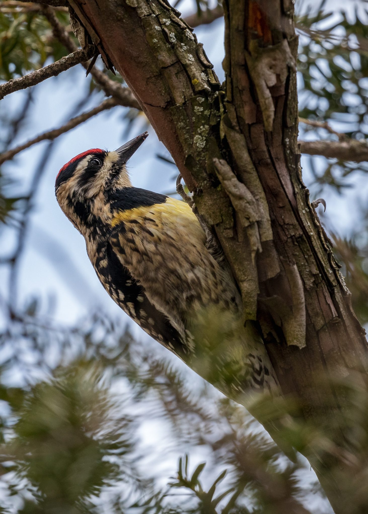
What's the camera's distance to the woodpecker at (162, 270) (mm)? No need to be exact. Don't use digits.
Three hundred sixty-one millimetres.
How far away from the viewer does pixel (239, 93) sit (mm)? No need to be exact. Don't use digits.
Two hundred seventy-two millimetres.
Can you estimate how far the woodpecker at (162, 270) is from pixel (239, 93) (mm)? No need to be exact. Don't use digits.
One hundred sixteen millimetres.
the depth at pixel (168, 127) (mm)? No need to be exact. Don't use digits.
Two hundred ninety-six millimetres.
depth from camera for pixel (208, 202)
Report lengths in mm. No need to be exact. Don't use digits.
Two hundred ninety-seven millimetres.
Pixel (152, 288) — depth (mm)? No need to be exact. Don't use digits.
Three hundred sixty-six millimetres.
